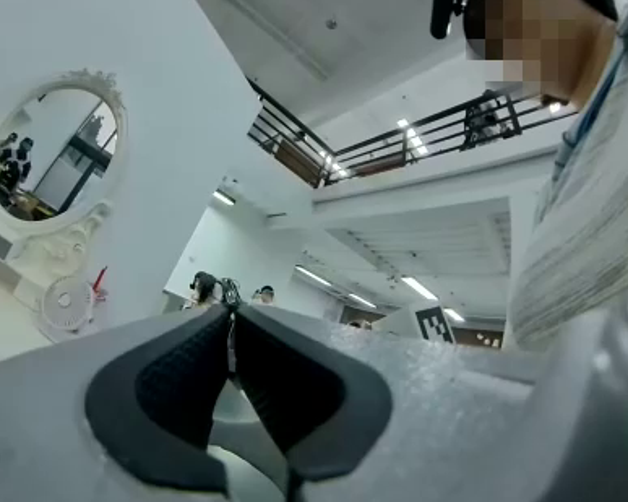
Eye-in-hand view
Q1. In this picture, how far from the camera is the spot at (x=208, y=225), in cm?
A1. Approx. 357.1 centimeters

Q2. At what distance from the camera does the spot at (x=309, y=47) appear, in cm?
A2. Approx. 397.2 centimeters

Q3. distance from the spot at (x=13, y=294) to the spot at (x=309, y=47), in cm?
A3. Approx. 561.6 centimeters

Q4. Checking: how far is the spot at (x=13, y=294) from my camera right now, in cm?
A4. Approx. 39.4 centimeters

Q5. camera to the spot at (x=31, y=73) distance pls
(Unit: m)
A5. Approx. 0.349 meters

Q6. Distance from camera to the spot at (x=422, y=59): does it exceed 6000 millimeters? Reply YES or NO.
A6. NO

